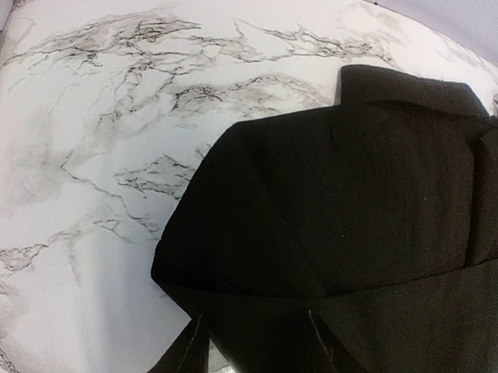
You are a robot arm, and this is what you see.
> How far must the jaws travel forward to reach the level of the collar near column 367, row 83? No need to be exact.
9 cm
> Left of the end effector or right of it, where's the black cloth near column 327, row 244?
right
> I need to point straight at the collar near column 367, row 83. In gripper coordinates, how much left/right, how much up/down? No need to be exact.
right by 7 cm and up by 9 cm
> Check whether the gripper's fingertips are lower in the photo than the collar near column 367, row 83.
yes
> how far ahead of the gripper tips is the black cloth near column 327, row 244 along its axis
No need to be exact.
4 cm
